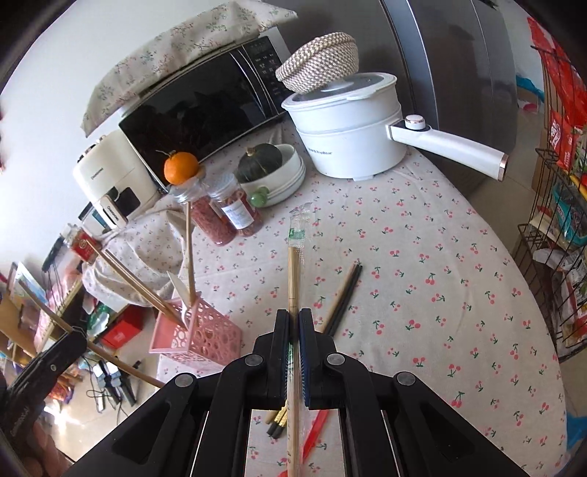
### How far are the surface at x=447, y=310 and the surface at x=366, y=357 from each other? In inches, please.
Roughly 4.4 inches.

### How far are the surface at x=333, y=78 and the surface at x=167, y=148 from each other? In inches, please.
Roughly 17.0 inches.

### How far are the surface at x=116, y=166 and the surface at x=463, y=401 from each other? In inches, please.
Roughly 34.2 inches.

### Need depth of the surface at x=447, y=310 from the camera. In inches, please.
Roughly 8.6 inches.

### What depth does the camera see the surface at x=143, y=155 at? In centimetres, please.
Roughly 44.3 centimetres.

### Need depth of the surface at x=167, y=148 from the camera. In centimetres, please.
Roughly 46.7 centimetres.

